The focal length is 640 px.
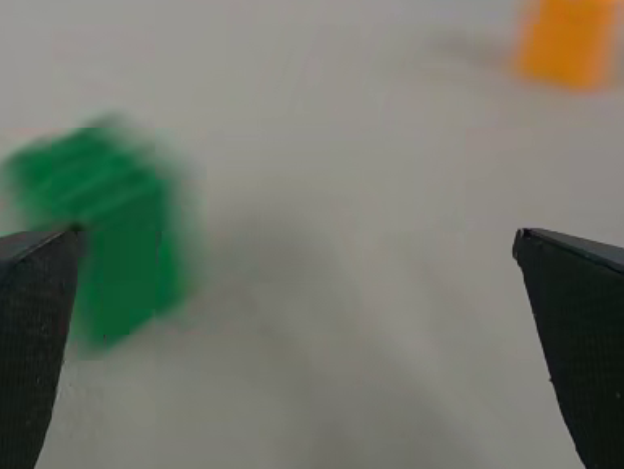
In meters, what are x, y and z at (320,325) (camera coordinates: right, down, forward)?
(0.002, 0.021, 0.152)

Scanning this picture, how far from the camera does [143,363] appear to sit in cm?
14.1

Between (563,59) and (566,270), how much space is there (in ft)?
0.642

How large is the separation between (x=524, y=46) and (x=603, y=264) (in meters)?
0.211

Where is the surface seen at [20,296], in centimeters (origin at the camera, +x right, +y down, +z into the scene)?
(-3.5, 0.7, 7.4)

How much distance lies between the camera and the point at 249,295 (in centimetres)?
16.0

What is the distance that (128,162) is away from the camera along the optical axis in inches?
5.67

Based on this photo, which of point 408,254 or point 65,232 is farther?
point 408,254

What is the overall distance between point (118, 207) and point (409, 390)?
0.239 ft

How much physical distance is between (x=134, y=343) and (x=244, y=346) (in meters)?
0.026

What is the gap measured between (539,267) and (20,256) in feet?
0.238

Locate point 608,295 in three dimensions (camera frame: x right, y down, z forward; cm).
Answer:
(3.6, 0.7, 8.1)

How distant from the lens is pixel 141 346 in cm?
14.6

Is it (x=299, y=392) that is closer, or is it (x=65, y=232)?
(x=65, y=232)

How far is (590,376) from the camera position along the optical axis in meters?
0.086

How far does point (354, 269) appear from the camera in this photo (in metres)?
0.167

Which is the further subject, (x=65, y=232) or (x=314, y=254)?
(x=314, y=254)

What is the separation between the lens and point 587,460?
8.5 centimetres

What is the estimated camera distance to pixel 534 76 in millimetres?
261

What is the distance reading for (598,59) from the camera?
0.844 feet

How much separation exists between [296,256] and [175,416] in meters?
0.057
